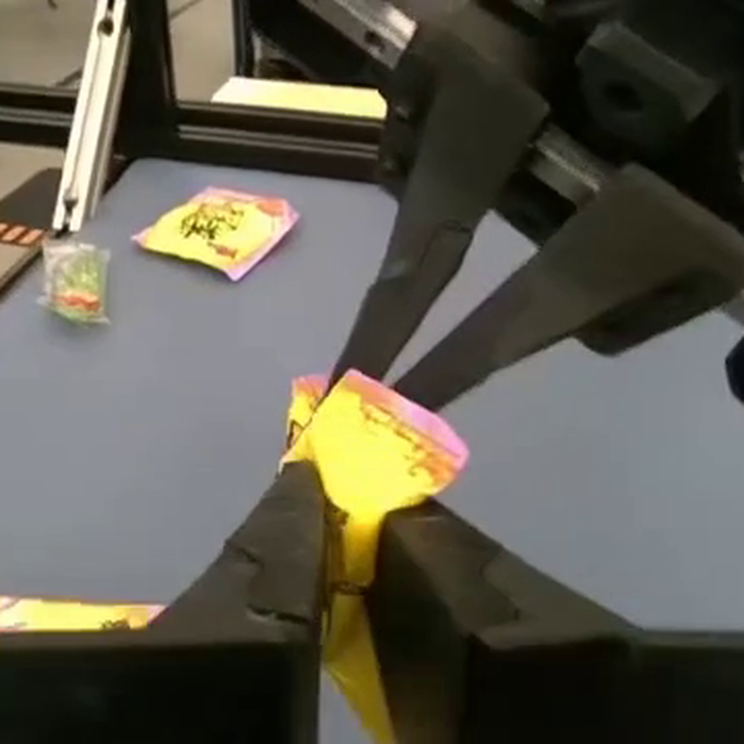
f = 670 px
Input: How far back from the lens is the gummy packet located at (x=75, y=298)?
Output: 33.6 cm
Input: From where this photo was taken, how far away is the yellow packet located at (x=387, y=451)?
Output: 9.8 cm
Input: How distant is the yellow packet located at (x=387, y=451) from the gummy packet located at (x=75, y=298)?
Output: 27.2 cm
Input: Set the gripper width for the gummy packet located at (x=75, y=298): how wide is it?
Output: 3.3 cm
